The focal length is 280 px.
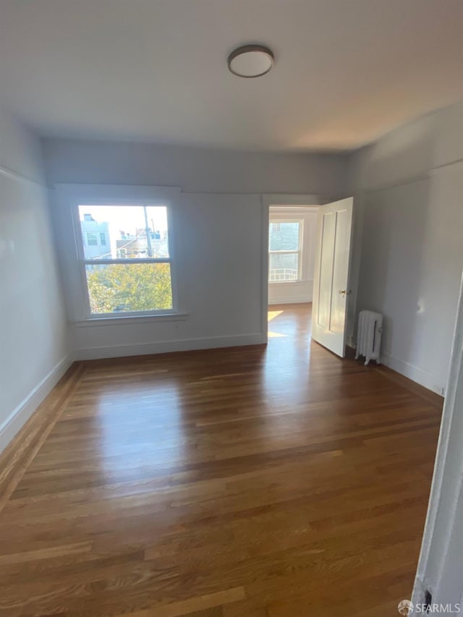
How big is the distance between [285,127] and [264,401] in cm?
274

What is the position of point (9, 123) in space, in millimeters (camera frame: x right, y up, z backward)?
(-1937, 1613, -2475)

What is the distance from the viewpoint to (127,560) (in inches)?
54.4

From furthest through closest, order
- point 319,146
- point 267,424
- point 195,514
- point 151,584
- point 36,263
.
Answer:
point 319,146 → point 36,263 → point 267,424 → point 195,514 → point 151,584

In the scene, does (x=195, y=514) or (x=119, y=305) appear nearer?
(x=195, y=514)

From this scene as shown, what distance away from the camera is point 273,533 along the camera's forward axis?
1.49 meters

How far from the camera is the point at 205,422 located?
8.04 ft

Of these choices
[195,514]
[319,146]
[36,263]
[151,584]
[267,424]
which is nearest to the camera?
[151,584]

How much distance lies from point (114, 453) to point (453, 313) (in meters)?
3.12

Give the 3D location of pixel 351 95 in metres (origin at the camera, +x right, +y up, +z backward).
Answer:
(0.95, 1.70, -2.27)

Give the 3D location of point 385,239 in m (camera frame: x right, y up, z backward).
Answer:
(1.84, 0.82, -3.41)

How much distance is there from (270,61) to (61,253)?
2.99m

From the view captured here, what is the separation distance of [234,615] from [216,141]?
3.82 m

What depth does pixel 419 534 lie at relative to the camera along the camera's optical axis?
4.83 ft

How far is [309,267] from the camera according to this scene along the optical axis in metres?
7.29

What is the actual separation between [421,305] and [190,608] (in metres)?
3.06

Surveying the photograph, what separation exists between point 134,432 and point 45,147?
10.6ft

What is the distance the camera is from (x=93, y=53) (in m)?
1.75

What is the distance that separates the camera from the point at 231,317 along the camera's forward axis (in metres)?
4.12

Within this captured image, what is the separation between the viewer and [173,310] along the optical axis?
392 cm

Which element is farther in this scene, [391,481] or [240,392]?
[240,392]

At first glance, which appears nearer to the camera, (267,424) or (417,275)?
(267,424)

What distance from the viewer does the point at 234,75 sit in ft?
6.43
